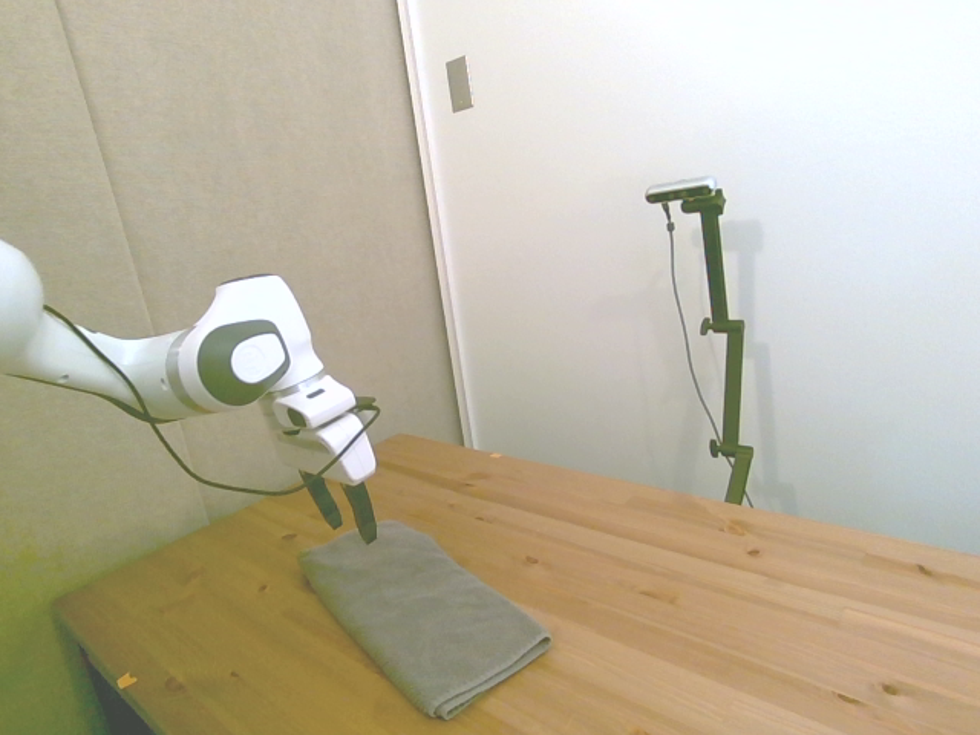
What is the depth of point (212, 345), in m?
0.59
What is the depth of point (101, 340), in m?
0.61
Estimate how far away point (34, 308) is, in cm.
45.9
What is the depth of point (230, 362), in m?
0.60
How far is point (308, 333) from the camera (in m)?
0.71
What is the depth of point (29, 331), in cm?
46.1
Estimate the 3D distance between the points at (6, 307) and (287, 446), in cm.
39.0
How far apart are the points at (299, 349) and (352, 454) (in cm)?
13.5
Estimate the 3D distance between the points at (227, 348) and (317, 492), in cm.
27.7
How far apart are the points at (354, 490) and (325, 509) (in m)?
0.11
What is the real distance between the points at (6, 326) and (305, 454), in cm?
36.1
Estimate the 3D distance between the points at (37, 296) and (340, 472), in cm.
33.8
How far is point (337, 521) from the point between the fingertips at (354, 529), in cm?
4.1
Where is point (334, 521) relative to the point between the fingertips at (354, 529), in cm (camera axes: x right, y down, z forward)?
-3.2, -0.4, 2.5
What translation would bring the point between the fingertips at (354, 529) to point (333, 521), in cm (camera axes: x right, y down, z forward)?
-3.4, -0.4, 2.3
